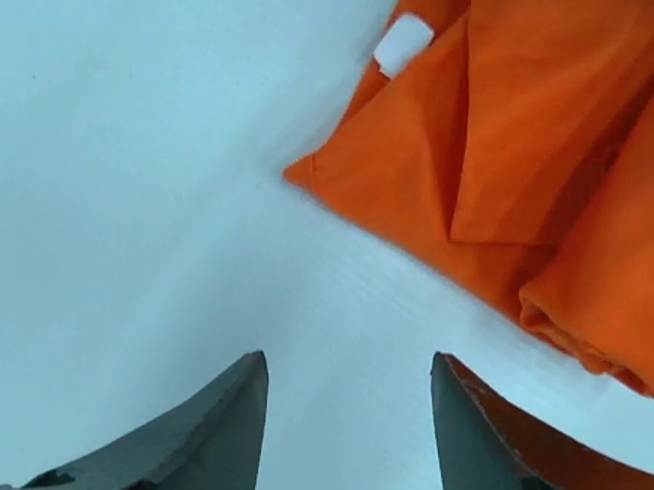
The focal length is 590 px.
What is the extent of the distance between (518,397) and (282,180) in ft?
0.467

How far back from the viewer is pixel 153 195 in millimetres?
267

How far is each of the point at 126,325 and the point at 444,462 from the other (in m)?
0.184

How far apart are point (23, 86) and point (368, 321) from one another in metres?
0.180

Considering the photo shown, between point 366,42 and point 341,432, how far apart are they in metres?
0.171

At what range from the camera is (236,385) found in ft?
0.383

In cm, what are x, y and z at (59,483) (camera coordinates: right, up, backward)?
(-3.2, -2.8, -6.9)

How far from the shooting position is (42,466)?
0.271m

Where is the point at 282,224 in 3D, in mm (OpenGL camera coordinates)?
(-19, 8, -264)

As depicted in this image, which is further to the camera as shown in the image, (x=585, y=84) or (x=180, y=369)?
(x=180, y=369)

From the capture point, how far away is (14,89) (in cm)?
26.6

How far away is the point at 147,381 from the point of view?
269mm

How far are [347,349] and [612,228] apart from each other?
121 mm

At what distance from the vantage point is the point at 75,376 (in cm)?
27.0

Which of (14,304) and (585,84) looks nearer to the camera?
(585,84)

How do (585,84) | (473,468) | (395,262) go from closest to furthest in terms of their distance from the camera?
(473,468), (585,84), (395,262)

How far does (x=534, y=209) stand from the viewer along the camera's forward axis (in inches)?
9.35

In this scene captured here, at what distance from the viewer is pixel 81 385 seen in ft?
0.885

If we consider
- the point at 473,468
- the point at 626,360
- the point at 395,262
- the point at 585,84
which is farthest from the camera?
the point at 395,262

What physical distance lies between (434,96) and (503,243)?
0.065 m

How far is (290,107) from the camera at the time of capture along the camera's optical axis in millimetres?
261

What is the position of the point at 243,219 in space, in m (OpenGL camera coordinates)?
(-0.037, 0.010, -0.265)

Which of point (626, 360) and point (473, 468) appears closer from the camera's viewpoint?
point (473, 468)
